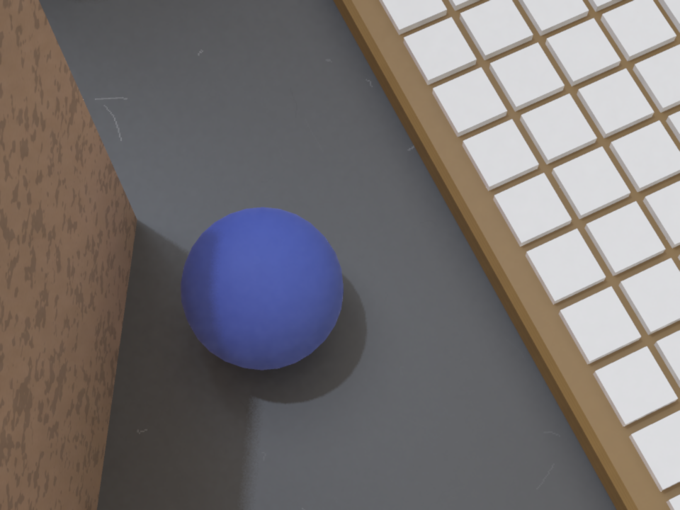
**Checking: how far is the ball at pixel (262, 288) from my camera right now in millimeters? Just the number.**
307

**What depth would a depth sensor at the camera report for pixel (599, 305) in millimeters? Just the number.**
331

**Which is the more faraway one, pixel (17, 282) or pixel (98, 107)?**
pixel (98, 107)

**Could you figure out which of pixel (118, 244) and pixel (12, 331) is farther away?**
pixel (118, 244)

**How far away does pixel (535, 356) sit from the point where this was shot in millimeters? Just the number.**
337

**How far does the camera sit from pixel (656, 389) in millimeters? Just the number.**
323

